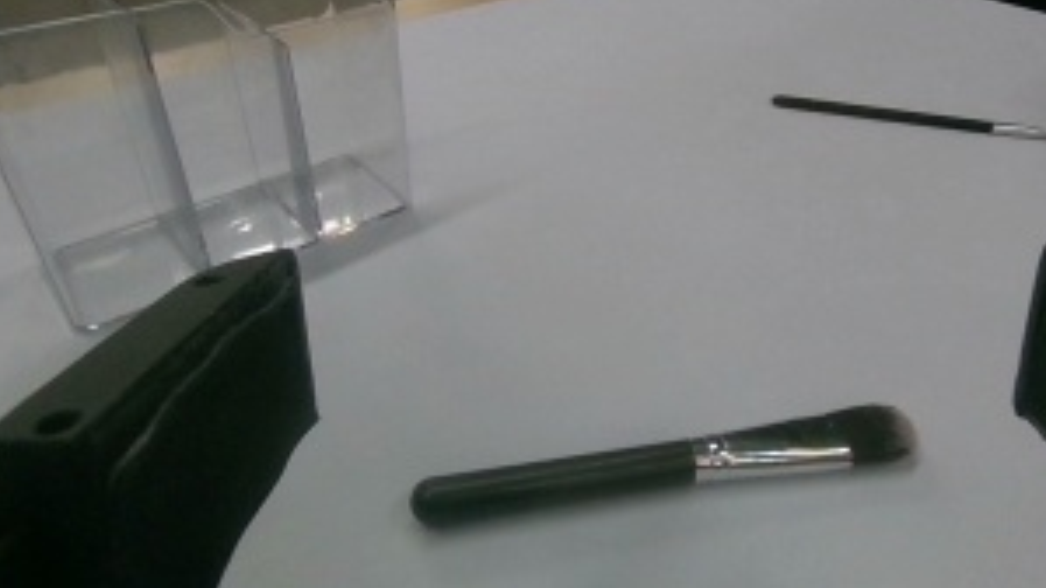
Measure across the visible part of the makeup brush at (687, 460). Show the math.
Physical size ≈ 14.2 cm
Endpoints: (410, 500), (912, 429)
Size in pixels = sqrt((912 - 410)^2 + (500 - 429)^2) = 507 px
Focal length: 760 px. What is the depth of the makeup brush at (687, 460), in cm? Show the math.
Distance from the camera = focal length * physical size / size in pixels = 760 * 14.2 / 507 = 21.3 cm
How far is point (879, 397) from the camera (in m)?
0.240
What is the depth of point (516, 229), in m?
0.307
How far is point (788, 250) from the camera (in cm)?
30.3
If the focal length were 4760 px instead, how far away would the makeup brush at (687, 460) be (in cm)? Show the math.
Distance from the camera = focal length * physical size / size in pixels = 4760 * 14.2 / 507 = 133.3 cm
